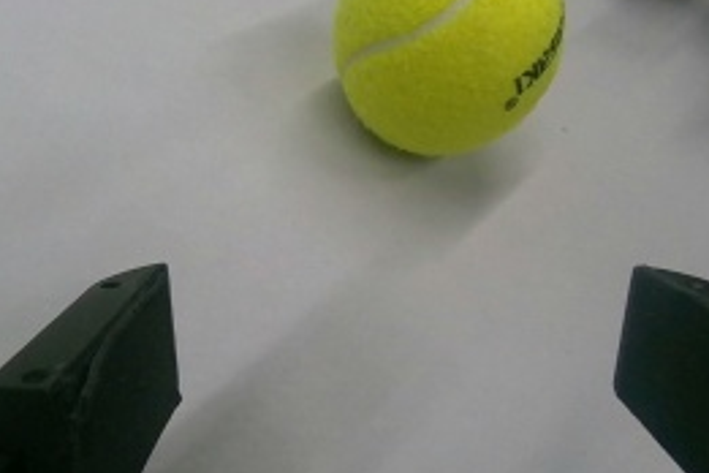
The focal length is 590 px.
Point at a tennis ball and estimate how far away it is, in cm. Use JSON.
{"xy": [446, 28], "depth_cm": 14.5}
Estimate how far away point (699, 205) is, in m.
0.227
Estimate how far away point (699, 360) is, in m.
0.082
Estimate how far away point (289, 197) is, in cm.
17.2
